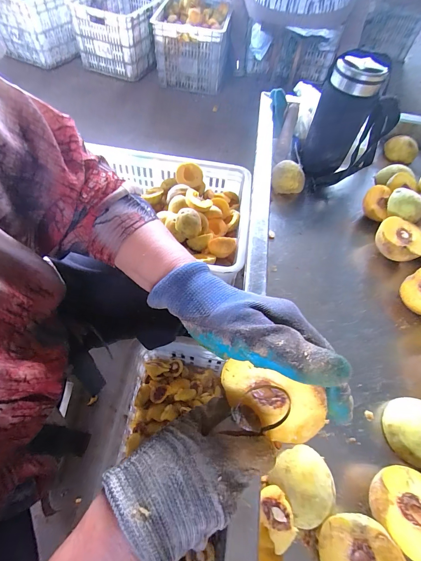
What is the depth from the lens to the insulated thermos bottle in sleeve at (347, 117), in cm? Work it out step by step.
Edge pixels: (380, 53), (328, 186)
Real span across the line of sight ≈ 24.8 cm
Apparent span = √((380 - 328)² + (186 - 53)²) = 143 px
Focal length ≈ 270 px
Depth = focal length × real span / apparent span = 270 × 24.8 / 143 = 46.8 cm
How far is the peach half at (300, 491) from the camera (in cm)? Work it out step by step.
Edge pixels: (281, 451), (324, 521)
Real span across the line of sight ≈ 7.8 cm
Apparent span = √((324 - 281)² + (521 - 451)²) = 82 px
Depth = focal length × real span / apparent span = 270 × 7.8 / 82 = 25.7 cm
